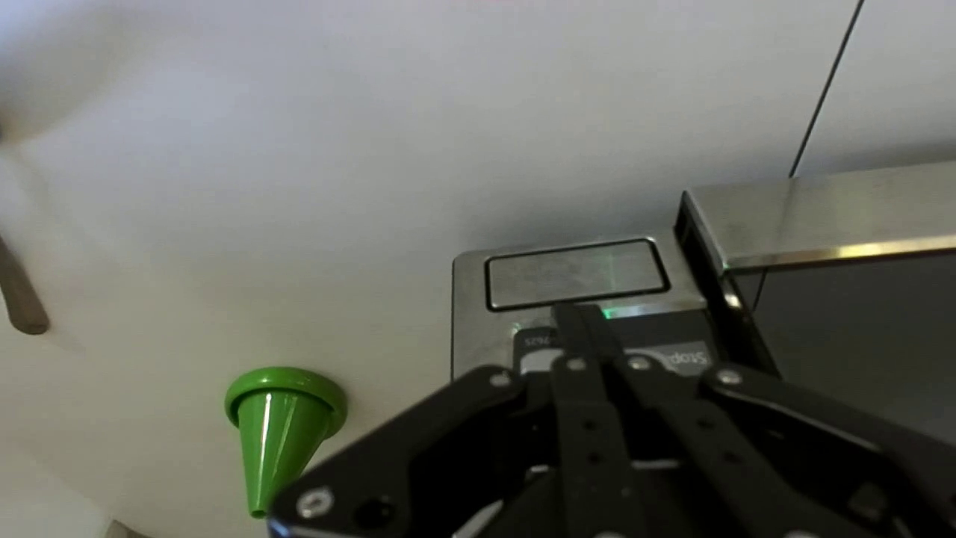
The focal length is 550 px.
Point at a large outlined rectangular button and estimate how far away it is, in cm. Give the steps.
Location: (574, 276)
Endpoints: (485, 285), (662, 263)
Size in the image = sqrt((662 - 485)**2 + (285 - 263)**2) = 178 px
Physical size ~ 6.3 cm
Distance from the camera = focal length * physical size / size in the image = 550 * 6.3 / 178 = 19.5 cm
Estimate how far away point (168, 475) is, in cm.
40.6
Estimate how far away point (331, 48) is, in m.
0.188
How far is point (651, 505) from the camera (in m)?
0.084
